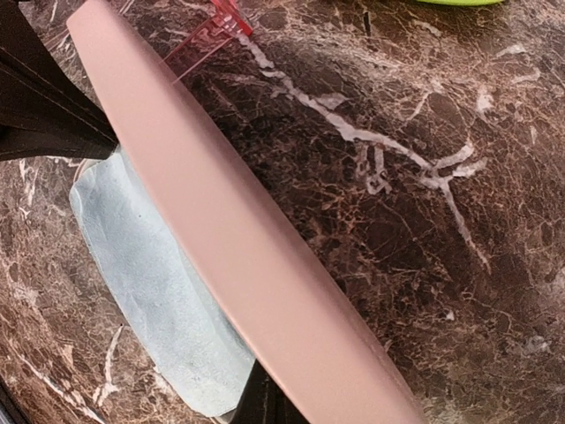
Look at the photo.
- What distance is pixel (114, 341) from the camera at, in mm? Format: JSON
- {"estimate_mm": 147}
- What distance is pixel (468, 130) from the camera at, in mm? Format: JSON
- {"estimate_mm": 114}
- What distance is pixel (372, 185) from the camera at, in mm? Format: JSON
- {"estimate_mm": 123}
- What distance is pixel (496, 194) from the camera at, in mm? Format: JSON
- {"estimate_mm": 110}
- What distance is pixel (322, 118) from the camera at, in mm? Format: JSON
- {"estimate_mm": 130}
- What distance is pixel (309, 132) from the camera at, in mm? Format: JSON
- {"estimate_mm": 131}
